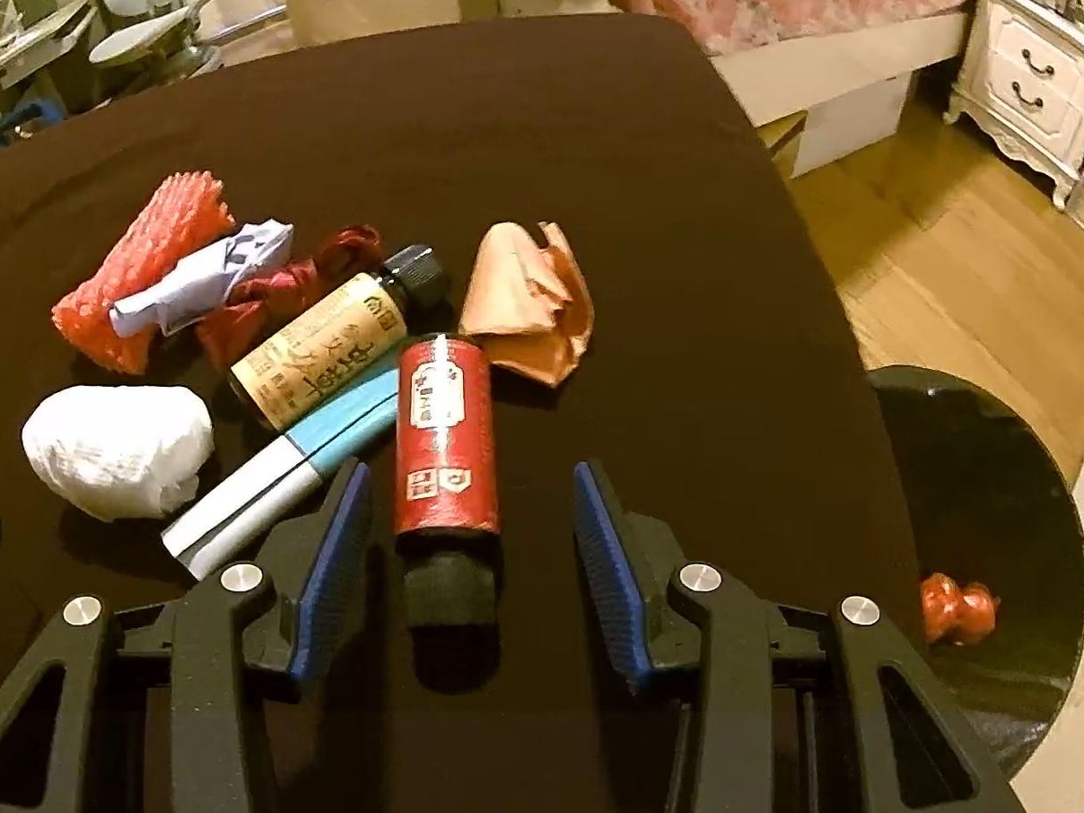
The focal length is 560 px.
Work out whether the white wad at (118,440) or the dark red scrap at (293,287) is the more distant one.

the dark red scrap

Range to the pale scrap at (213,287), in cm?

around 17.7 cm

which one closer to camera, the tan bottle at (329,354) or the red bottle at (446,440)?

the red bottle

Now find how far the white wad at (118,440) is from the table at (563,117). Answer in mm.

around 221 mm

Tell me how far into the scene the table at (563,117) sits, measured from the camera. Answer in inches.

around 9.5 in

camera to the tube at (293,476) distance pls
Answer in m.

around 0.133 m

